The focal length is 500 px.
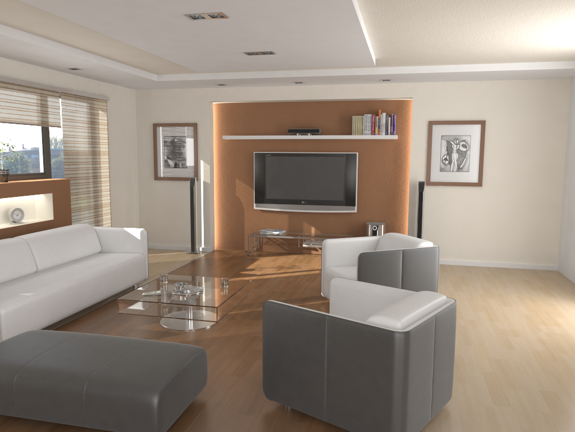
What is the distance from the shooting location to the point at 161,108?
7748mm

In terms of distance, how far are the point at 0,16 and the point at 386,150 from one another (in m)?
5.03

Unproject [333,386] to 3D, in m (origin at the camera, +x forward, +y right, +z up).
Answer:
(2.69, 0.25, -0.92)

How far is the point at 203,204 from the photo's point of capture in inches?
306

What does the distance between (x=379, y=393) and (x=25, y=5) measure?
3.61 meters

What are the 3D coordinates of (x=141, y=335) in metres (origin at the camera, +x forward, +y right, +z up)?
(4.19, -1.23, -1.00)

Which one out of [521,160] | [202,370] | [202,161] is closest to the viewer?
[202,370]

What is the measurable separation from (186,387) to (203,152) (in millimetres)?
5270

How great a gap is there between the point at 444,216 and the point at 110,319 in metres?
4.59

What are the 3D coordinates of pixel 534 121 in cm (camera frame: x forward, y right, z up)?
(655, 325, 124)

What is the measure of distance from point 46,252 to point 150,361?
9.05ft

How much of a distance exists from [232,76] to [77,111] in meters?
2.06

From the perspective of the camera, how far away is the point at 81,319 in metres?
4.57

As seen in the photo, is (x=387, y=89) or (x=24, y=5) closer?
(x=24, y=5)

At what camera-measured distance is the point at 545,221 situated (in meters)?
6.66

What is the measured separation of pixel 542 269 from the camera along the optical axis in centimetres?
672

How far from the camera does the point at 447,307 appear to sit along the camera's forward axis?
9.31ft

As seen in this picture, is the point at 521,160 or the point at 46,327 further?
the point at 521,160

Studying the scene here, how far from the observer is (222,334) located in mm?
4223

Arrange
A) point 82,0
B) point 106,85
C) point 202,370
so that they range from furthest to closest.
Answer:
point 106,85 → point 82,0 → point 202,370

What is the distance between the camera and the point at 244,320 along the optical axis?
4.59m

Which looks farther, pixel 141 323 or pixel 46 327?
pixel 141 323

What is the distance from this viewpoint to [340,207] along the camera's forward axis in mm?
7454
